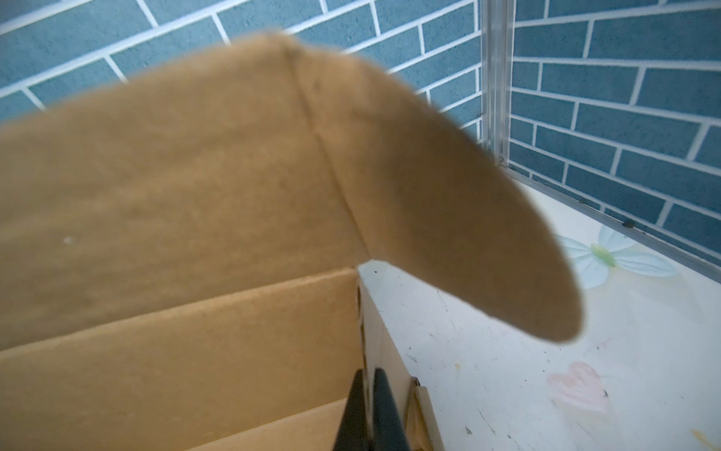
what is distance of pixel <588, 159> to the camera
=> Roughly 350 mm.
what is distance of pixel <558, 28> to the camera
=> Roughly 325 mm.
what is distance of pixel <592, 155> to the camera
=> Roughly 342 mm.
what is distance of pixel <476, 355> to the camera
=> Roughly 226 mm.
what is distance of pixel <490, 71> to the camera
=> Roughly 425 mm.
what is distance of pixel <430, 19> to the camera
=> Roughly 378 mm.
